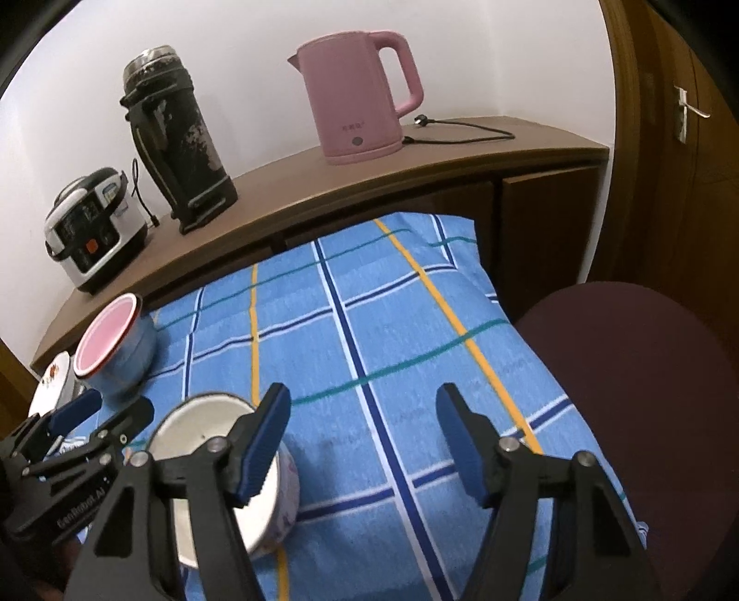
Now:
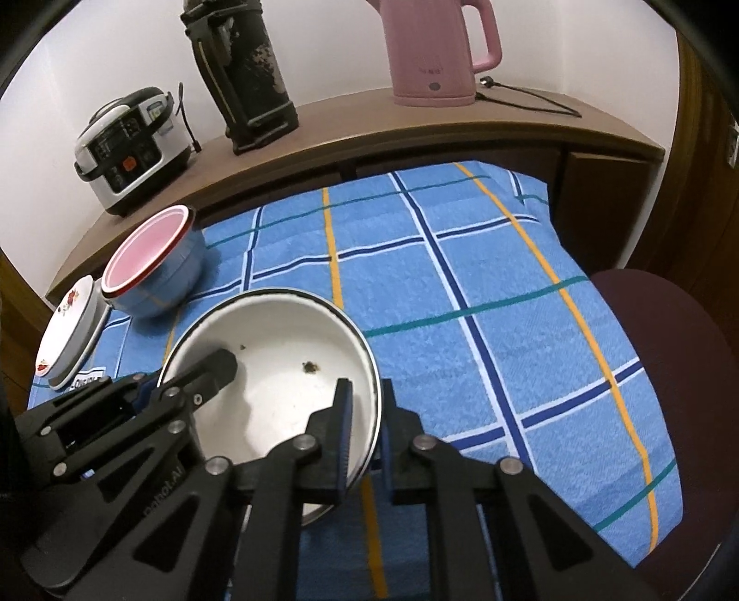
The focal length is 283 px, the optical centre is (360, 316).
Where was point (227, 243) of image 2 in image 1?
[176, 325]
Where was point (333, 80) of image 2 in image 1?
[275, 142]
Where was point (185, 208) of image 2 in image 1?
[134, 297]
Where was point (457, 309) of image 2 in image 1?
[356, 378]
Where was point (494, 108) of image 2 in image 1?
[421, 151]
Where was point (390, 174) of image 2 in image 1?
[313, 243]
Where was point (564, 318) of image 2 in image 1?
[469, 371]
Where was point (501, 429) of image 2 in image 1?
[391, 490]
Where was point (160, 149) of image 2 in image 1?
[118, 230]
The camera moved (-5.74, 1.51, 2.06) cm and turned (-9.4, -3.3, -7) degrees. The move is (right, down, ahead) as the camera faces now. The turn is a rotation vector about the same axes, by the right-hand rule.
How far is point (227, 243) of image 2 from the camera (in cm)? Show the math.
In image 1: (176, 325)
Lens distortion: too large to triangulate
Depth ≈ 27.0 cm
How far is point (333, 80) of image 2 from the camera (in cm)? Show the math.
In image 1: (275, 142)
Lens distortion: too large to triangulate
Depth ≈ 48.8 cm
